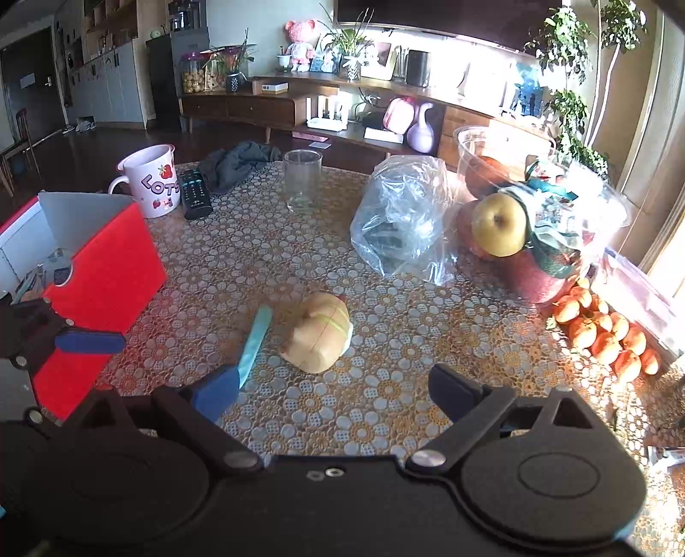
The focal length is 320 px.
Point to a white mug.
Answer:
(152, 180)

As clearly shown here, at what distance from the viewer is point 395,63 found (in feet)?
4.59

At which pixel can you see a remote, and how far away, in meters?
(195, 193), 0.445 meters

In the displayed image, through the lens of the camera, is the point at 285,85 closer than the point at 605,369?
No

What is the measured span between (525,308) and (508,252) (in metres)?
0.08

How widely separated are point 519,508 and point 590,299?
381 mm

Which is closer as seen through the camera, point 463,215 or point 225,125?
point 463,215

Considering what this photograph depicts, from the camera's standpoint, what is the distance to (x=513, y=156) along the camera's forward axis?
35.1 cm

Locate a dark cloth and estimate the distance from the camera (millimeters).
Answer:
(240, 163), 502 millimeters

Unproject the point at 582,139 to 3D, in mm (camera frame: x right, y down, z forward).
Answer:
(1130, -704, 1003)

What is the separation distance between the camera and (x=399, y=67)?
55.33 inches

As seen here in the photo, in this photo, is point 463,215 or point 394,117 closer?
point 463,215

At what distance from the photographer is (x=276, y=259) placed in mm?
366

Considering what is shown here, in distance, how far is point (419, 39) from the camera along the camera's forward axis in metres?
1.26

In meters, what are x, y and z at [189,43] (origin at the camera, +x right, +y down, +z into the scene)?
(-1.132, -1.909, 1.687)

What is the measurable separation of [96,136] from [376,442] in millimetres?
4004

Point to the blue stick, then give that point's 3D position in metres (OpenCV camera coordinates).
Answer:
(255, 343), at (-0.071, 0.045, 0.272)

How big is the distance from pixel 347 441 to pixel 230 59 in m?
2.40

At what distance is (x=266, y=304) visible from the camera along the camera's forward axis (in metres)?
0.32

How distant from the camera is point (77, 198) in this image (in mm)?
282

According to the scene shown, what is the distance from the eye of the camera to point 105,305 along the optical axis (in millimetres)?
244

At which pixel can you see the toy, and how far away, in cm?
(319, 339), 23.7 cm
